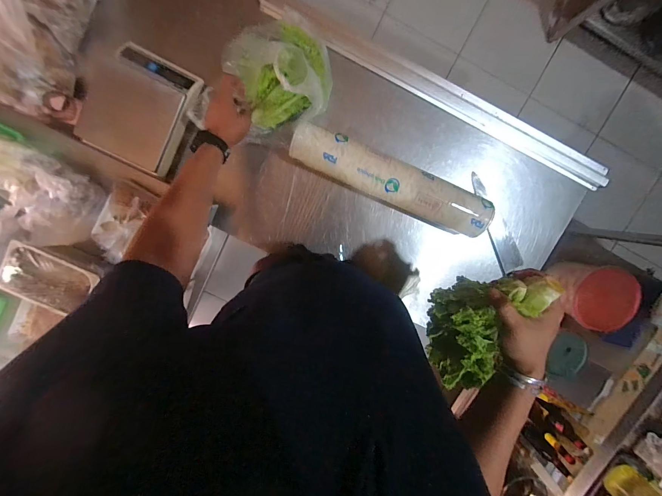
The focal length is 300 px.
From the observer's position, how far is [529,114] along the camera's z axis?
4.813ft

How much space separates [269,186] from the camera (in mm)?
724

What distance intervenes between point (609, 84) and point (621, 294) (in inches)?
35.73

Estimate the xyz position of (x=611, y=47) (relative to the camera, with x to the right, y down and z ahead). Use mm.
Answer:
(1252, -895, 1327)

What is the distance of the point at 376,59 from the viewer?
675 mm

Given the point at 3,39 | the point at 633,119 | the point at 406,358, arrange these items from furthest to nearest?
the point at 633,119, the point at 3,39, the point at 406,358

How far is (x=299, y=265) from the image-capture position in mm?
543

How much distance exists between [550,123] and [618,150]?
1.082ft

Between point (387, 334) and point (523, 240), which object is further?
point (523, 240)

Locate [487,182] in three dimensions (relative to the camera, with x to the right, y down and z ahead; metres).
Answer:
(0.375, -0.157, 0.713)

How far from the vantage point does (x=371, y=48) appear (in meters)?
0.678

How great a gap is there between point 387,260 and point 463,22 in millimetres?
1256

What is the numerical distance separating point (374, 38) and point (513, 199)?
3.508 ft

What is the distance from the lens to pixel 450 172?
0.723 m

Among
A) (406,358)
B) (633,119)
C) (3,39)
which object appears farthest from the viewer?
(633,119)

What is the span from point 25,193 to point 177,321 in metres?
0.420

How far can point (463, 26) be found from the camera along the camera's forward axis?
1321mm

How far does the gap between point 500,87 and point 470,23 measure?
1.131ft

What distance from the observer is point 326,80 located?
2.047ft

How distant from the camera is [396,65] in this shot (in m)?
0.667

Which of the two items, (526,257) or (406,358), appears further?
(526,257)

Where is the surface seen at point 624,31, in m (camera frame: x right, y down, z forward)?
(1.223, -0.905, 1.242)

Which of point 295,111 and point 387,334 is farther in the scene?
point 295,111
